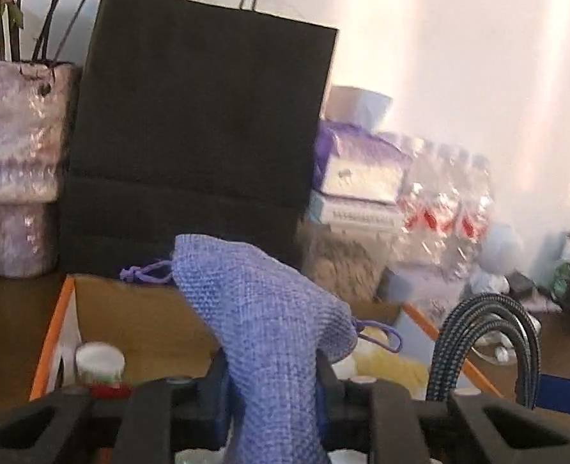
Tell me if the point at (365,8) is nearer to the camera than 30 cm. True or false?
False
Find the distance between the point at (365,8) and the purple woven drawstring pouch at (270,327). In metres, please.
0.576
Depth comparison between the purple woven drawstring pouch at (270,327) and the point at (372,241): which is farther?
point at (372,241)
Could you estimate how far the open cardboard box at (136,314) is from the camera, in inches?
15.8
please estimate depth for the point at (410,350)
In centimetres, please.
45.1
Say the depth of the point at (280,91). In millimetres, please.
481
